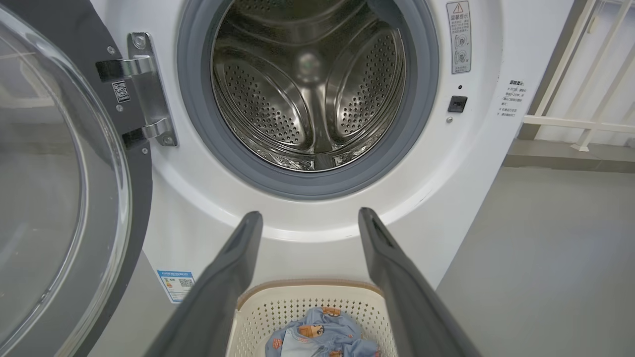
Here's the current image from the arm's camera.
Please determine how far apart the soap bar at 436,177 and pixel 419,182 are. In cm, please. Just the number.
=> Soap bar not visible
Can you tell how far the basket at 308,287 is from the camera? In cm, please. Just the number.
=> 44.6
how far away is the metal hinge at 149,94 from the camera in this shot
In cm, please. Just the number.
=> 27.6
